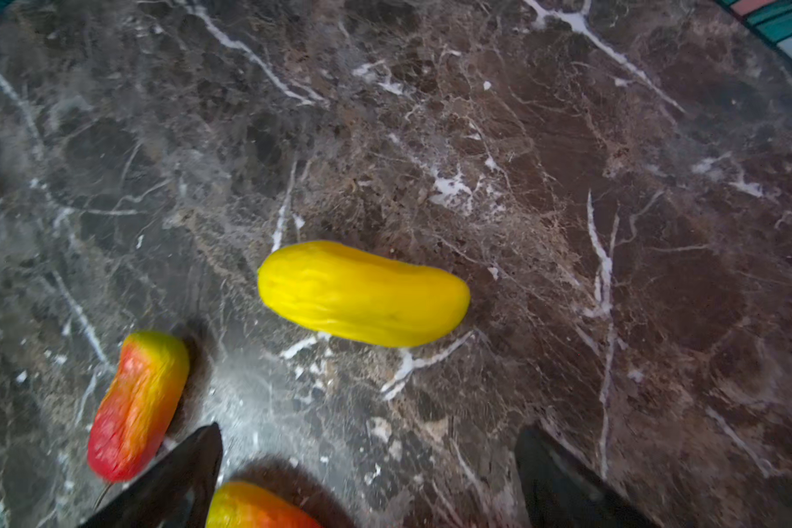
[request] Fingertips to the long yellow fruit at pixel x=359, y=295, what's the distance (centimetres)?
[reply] 6.9 centimetres
